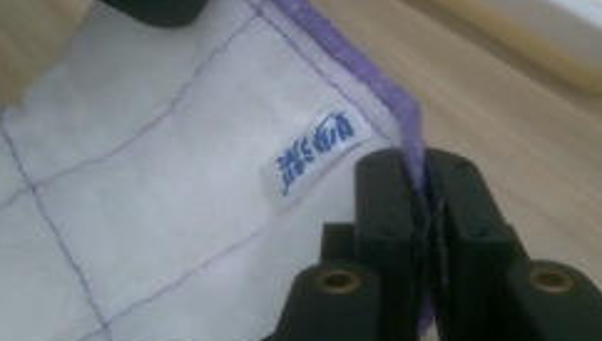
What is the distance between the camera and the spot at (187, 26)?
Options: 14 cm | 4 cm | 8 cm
14 cm
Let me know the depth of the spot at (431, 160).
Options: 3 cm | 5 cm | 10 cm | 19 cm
10 cm
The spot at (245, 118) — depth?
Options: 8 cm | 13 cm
13 cm
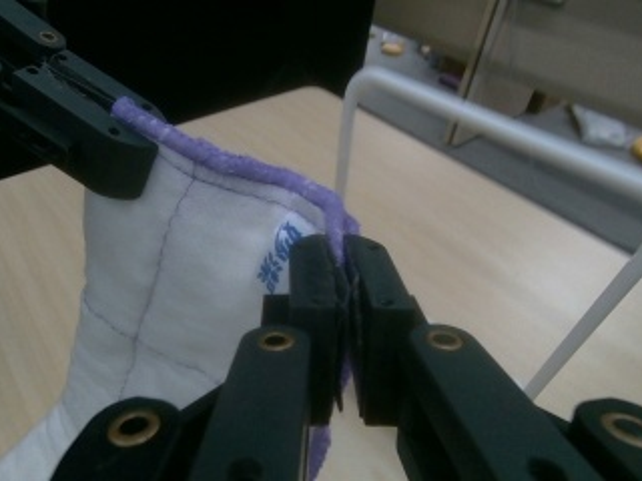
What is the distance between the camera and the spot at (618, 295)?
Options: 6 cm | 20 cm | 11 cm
20 cm
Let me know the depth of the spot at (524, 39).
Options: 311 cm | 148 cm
148 cm
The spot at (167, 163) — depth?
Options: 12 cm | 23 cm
12 cm
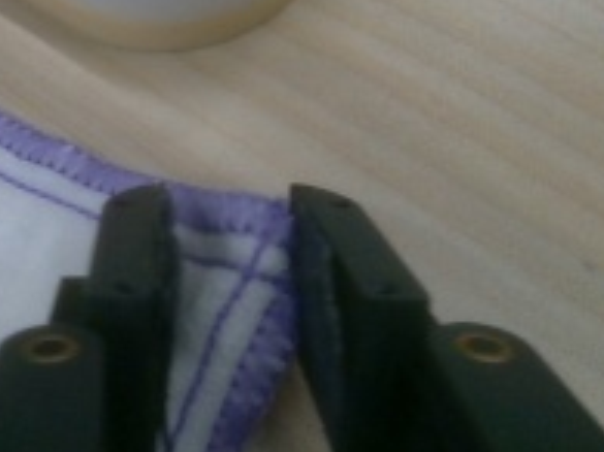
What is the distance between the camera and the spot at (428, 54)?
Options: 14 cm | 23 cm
14 cm
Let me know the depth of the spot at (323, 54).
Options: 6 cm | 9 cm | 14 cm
14 cm
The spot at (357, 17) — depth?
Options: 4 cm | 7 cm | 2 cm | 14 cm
14 cm
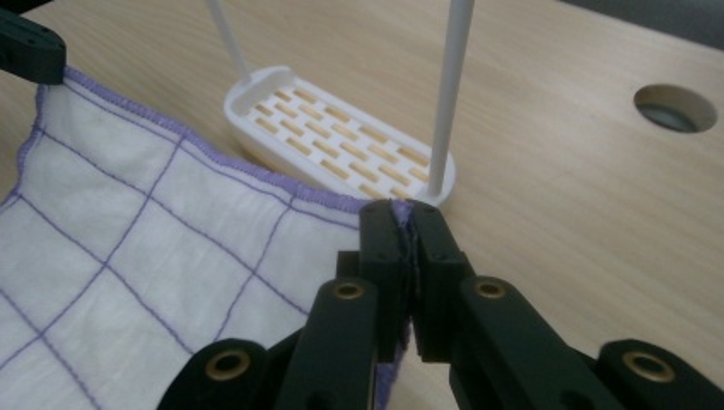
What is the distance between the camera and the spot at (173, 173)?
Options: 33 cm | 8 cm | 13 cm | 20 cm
20 cm
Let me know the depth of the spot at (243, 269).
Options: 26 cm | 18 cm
18 cm
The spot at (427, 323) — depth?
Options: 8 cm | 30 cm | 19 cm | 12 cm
8 cm
